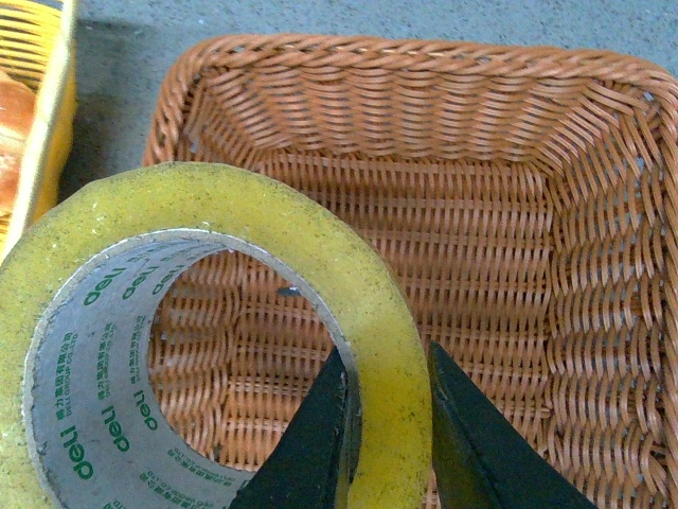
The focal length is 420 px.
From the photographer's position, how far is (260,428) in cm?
21.7

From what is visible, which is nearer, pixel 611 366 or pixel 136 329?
pixel 136 329

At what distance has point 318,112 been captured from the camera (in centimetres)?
22.1

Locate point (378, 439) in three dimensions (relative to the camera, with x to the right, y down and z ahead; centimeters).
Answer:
(0.8, 3.5, 8.3)

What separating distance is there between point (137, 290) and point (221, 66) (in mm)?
130

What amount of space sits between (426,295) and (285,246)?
15.2 cm

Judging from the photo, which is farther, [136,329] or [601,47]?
[601,47]

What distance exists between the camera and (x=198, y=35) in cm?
27.7

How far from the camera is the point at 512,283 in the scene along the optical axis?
224 millimetres

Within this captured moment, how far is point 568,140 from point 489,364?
0.124 meters

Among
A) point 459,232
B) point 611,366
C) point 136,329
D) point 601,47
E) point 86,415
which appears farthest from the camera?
point 601,47

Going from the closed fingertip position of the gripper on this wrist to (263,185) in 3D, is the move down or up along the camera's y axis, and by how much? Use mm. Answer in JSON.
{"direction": "up", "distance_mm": 38}

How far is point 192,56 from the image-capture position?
0.198 m

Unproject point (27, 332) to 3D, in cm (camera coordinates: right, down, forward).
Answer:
(-6.5, 1.5, 8.7)

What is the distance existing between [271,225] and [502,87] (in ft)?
0.526

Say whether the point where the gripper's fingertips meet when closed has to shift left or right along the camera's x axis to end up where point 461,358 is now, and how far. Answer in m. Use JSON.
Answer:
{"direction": "right", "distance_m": 0.056}

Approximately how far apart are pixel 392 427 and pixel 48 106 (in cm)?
21.9

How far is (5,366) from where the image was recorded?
0.286ft

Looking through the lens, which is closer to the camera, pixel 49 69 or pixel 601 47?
pixel 49 69

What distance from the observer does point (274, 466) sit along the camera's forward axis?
6.3 centimetres

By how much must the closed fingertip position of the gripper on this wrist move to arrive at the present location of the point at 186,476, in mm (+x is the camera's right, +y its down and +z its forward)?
(-52, 40, 20)

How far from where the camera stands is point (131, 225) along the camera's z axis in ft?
0.286

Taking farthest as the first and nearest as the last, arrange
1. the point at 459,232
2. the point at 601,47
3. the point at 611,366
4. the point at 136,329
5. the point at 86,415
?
1. the point at 601,47
2. the point at 459,232
3. the point at 611,366
4. the point at 136,329
5. the point at 86,415

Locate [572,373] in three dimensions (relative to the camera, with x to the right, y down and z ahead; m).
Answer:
(0.114, 0.056, 0.204)

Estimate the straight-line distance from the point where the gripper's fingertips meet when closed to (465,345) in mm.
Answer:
137

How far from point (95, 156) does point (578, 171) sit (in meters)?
0.282

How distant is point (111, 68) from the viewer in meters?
0.276
